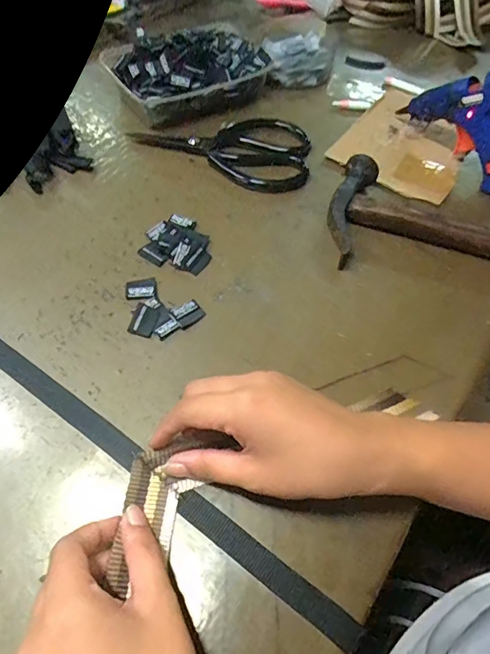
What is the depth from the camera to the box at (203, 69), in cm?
52.5
